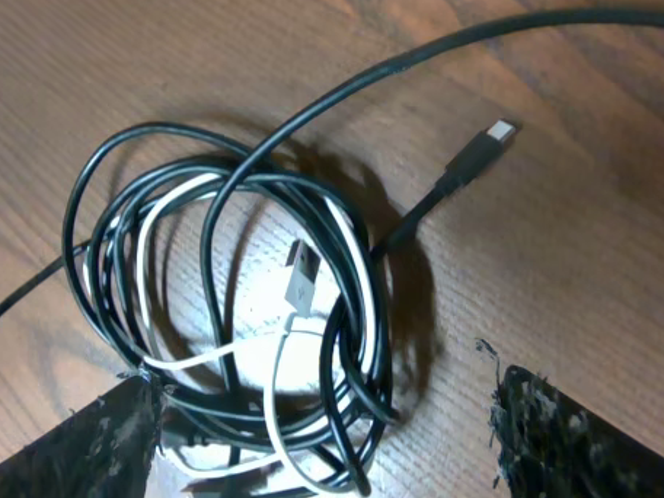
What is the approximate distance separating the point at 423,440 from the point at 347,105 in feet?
0.44

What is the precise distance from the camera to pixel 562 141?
0.16 meters

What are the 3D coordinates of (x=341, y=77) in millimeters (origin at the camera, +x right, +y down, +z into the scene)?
(4, -66, 182)

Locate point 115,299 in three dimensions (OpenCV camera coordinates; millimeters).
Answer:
(-103, 24, 220)

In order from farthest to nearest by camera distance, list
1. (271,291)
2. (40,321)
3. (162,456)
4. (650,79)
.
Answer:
(40,321) > (162,456) > (271,291) > (650,79)

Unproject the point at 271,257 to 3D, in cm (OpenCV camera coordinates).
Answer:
(-2.6, 0.3, 19.9)

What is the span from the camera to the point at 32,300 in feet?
0.80

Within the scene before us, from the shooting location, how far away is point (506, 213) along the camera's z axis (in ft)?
0.56

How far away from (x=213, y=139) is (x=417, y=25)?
8.7cm

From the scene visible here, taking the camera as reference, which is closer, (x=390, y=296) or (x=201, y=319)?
(x=390, y=296)

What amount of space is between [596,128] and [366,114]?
78 millimetres

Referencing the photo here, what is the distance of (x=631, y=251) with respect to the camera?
159mm

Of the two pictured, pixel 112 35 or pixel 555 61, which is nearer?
pixel 555 61

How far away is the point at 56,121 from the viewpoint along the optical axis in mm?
228

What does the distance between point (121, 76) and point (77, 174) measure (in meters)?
0.05

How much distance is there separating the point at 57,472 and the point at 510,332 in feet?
0.49

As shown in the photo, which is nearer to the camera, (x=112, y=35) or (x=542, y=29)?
(x=542, y=29)

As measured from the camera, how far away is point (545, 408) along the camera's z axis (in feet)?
0.26

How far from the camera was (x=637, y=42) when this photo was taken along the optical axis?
0.15 meters

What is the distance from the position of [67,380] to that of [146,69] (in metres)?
0.17

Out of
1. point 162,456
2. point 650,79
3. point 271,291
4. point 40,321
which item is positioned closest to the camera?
point 650,79

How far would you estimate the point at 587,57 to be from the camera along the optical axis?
0.514ft

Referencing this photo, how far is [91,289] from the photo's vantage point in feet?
0.68
